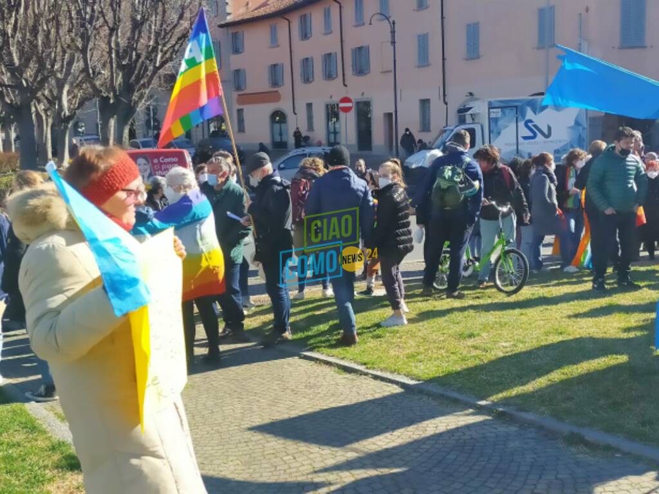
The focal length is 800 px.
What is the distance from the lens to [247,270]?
10281 mm

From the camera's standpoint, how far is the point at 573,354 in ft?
22.9

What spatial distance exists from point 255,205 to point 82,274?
218 inches

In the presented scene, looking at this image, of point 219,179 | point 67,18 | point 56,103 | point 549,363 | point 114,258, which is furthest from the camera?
point 56,103

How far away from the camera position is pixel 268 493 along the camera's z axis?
4.75m

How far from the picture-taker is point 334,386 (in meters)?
6.76

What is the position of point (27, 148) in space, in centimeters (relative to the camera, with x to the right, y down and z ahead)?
(-1139, -373, 3034)

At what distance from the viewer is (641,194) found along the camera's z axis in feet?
31.4

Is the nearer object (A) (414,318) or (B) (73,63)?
(A) (414,318)

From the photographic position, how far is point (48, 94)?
36875mm

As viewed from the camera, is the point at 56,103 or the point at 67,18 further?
the point at 56,103

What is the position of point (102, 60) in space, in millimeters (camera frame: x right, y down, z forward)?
(-9615, -7897, 34031)

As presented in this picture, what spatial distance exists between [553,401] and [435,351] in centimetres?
171

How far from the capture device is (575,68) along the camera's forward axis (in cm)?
607

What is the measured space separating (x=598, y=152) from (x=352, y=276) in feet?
16.9

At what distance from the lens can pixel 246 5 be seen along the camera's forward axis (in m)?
60.5

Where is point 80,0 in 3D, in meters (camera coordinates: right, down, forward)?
(-8.18, -8.08, 26.34)

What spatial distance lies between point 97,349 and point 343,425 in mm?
3437

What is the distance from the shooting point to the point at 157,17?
27484 mm

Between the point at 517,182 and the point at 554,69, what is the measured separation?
85.5 feet

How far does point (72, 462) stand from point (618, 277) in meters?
7.16

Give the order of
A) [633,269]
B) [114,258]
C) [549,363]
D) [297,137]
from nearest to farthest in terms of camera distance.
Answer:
[114,258] → [549,363] → [633,269] → [297,137]

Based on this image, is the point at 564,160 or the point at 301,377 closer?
the point at 301,377
